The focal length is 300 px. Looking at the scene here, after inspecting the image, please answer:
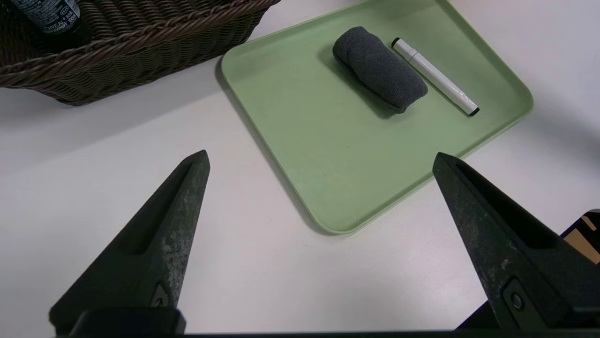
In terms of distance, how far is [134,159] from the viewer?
325 millimetres

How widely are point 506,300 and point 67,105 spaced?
0.42 meters

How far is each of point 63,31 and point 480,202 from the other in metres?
0.40

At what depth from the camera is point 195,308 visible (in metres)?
0.28

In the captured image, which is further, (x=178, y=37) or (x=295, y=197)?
(x=295, y=197)

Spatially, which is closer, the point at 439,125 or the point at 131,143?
the point at 131,143

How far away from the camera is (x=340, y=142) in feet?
1.21

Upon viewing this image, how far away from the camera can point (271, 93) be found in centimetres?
37.8

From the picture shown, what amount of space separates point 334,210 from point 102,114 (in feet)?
0.93

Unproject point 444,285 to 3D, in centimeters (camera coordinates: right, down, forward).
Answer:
(15.7, 12.4, 32.7)

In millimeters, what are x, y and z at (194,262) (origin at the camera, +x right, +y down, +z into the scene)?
(-103, 91, 297)

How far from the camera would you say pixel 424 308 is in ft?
1.03

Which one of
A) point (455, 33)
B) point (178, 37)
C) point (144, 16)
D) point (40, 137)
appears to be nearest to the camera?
point (178, 37)

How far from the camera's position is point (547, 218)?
1.234ft

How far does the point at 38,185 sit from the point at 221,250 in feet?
0.64

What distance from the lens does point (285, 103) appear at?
1.234 ft

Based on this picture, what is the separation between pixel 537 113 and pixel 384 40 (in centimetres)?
24.9

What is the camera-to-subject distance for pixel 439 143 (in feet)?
1.28

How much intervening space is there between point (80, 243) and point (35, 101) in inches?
6.87

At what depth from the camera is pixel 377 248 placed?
0.33 m

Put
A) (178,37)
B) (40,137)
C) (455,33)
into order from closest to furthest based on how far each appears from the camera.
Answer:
1. (178,37)
2. (40,137)
3. (455,33)

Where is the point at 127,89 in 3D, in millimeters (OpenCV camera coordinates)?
(-202, -95, 352)

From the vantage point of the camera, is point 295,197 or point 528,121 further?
point 528,121
